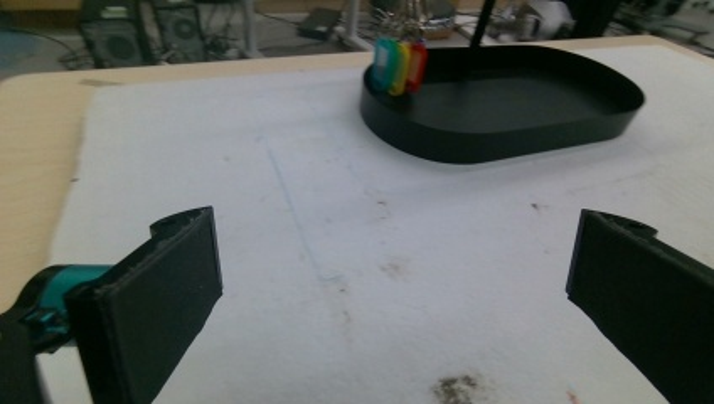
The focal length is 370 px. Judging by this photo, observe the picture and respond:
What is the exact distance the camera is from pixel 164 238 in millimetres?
73

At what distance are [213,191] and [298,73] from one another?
19.1 centimetres

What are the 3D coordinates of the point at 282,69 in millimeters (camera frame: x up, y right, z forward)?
(155, -88, 426)

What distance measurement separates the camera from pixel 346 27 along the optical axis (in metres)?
2.052

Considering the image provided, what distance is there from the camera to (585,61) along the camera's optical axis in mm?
418

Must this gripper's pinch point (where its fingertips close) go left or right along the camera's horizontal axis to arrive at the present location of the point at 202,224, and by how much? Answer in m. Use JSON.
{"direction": "left", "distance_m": 0.046}

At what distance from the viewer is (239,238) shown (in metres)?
0.220

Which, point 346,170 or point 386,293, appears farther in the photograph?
point 346,170

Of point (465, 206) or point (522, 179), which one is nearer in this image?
point (465, 206)

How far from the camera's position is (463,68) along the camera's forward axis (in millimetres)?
409

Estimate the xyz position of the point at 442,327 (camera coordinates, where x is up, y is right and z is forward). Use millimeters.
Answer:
(-66, 44, 191)

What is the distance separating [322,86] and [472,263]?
0.775ft

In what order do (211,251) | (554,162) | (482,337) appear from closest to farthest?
(211,251) < (482,337) < (554,162)

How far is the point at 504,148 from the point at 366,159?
113 mm

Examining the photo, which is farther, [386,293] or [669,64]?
[669,64]

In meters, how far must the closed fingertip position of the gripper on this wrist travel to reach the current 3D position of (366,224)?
0.125

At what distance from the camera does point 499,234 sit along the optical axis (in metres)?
0.244

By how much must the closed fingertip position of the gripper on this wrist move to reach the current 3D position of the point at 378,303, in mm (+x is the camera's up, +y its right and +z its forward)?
(-47, 2, 84)

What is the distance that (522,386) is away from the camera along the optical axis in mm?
173

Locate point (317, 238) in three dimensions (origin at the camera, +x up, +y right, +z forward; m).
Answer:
(-0.022, -0.025, 0.226)

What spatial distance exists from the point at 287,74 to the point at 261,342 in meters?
0.287

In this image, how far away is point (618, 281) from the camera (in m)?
0.080

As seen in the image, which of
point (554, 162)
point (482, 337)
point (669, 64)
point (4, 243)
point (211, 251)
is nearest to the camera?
point (211, 251)

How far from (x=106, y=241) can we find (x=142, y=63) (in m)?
1.338

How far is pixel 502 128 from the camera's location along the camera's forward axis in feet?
1.118

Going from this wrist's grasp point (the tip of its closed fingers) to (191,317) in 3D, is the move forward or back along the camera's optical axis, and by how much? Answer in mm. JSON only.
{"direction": "back", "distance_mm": 35}

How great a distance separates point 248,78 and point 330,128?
4.61 inches
